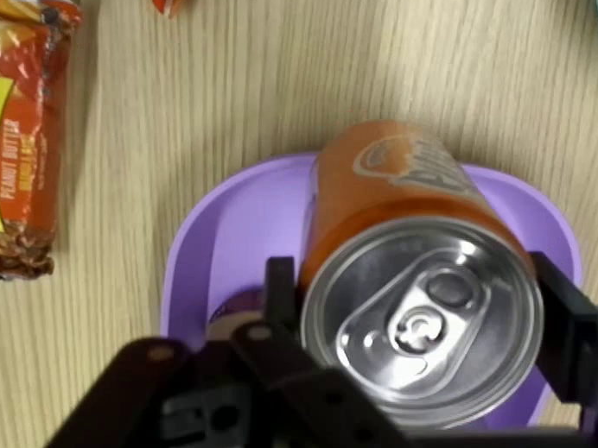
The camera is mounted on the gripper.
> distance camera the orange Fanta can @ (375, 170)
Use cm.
Looks like 16.9 centimetres.
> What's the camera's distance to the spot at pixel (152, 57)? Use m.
That's 0.261 metres.
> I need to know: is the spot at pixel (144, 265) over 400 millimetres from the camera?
No.
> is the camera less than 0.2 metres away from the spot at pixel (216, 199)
No.
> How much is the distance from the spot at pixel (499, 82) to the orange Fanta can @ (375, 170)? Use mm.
approx 132 millimetres
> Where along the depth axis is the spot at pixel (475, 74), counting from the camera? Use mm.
Roughly 272 millimetres.
